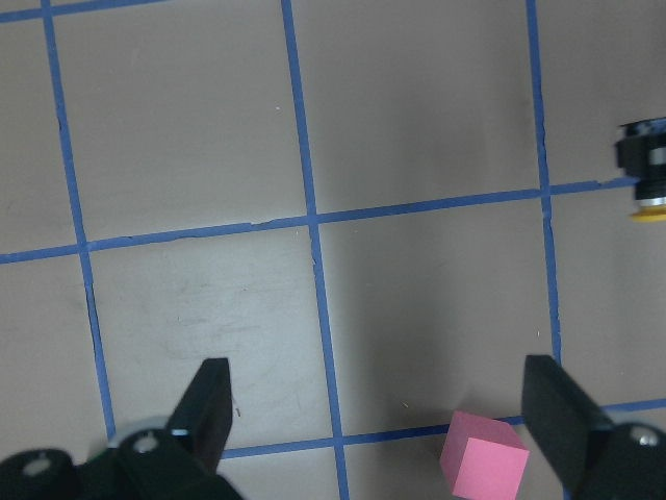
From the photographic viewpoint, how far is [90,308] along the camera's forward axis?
503 millimetres

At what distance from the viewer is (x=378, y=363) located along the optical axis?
1.669ft

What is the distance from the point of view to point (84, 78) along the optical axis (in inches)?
19.03

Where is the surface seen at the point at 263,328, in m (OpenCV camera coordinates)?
(-0.081, 0.083, 0.505)

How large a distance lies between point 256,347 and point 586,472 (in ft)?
1.446

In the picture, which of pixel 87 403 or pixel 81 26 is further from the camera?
pixel 87 403

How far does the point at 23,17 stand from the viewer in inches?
18.82

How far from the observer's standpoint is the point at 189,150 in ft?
1.607

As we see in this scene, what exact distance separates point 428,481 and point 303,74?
1.453ft

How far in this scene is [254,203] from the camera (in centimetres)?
49.5

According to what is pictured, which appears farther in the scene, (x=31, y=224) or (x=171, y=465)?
(x=31, y=224)

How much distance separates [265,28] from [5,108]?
27.3cm

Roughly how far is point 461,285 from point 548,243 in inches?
3.91

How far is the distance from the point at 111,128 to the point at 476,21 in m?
0.378

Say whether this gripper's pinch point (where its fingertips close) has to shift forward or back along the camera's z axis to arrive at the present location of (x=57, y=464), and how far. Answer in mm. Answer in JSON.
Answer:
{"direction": "back", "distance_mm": 66}

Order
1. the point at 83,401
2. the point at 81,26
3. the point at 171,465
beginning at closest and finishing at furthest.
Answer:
1. the point at 171,465
2. the point at 81,26
3. the point at 83,401

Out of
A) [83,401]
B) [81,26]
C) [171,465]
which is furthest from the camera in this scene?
[83,401]

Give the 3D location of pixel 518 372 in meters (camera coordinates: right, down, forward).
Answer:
(0.186, 0.130, 0.510)

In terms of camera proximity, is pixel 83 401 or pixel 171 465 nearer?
pixel 171 465

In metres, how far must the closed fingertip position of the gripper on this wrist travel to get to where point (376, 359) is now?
0.359

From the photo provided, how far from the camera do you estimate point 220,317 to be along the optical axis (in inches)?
19.85

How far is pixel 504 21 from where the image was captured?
480 millimetres

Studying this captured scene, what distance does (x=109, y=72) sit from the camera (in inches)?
19.01

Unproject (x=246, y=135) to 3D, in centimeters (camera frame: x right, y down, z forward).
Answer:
(-9.6, -11.3, 48.9)

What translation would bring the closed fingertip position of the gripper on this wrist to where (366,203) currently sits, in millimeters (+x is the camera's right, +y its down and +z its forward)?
(14, -84, 336)

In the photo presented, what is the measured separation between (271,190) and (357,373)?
0.210 m

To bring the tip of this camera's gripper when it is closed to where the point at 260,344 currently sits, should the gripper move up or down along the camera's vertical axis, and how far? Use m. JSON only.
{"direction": "down", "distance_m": 0.061}
